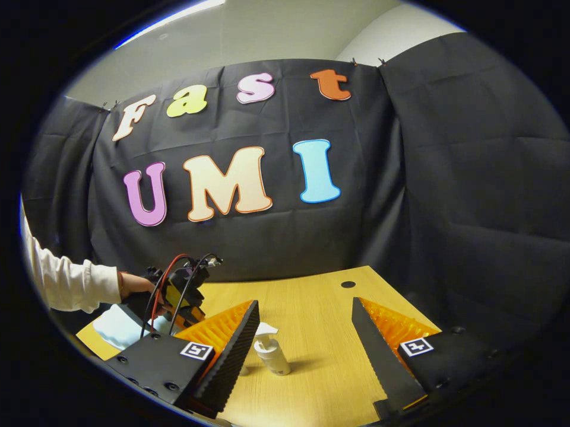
Point (424, 196) — depth?
(1) 28 in
(2) 44 in
(3) 70 in
(4) 112 in
(1) 28 in
Find the depth of point (345, 106).
(1) 17 in
(2) 9 in
(3) 32 in
(4) 58 in
(3) 32 in
Which of point (235, 331) and point (351, 150) is at the front, depth-wise?
(1) point (235, 331)
(2) point (351, 150)
(1) point (235, 331)
